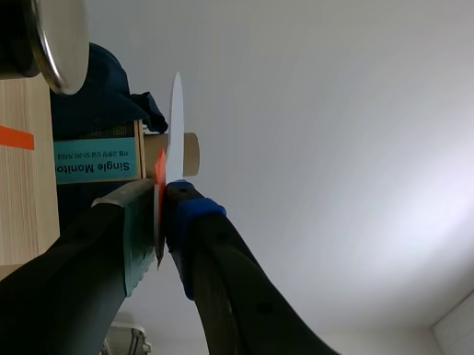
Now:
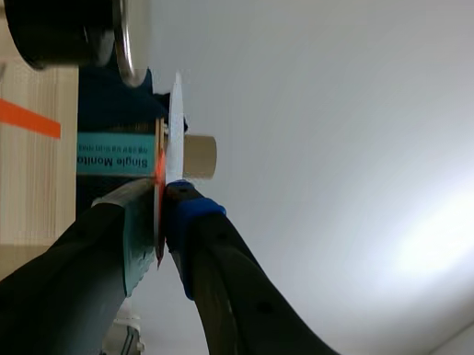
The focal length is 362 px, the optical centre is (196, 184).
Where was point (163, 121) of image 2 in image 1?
[141, 122]
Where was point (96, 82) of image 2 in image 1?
hidden
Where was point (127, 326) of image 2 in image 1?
[131, 329]
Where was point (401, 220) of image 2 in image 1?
[393, 198]
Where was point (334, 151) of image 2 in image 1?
[320, 136]
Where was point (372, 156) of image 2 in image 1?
[358, 138]
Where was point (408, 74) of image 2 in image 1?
[386, 52]
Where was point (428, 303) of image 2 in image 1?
[427, 277]
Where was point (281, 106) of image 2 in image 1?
[262, 95]
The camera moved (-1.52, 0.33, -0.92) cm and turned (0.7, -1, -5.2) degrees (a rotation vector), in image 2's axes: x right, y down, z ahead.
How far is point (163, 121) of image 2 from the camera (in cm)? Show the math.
Same point in image 1: (141, 122)
Lens distortion: small
Corrected for the turn = (141, 122) rotated by (-0.7, 1, 5.2) degrees = (153, 122)
Parallax in x = 153 - 163 = -10 px
Pixels from centre = 153 - 196 = -43 px
Depth = (focal length * move right - pixels from centre * move ahead) / parallax = (362 * (-1.52) - (-43) * (-0.92)) / (-10) = (-550.24 - 39.56) / (-10) = -589.8 / (-10) = 59.0 cm
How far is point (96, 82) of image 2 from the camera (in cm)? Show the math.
Same point in image 1: hidden, so can't triangulate
Estimated depth ~ 54.9 cm
